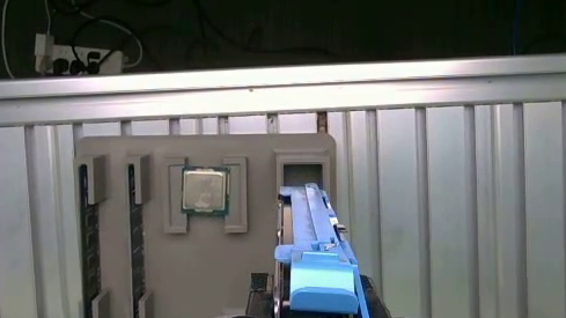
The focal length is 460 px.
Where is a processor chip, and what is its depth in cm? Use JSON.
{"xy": [205, 183], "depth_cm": 35.2}
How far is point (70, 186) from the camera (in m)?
0.38
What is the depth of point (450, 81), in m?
0.37
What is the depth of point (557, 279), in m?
0.38
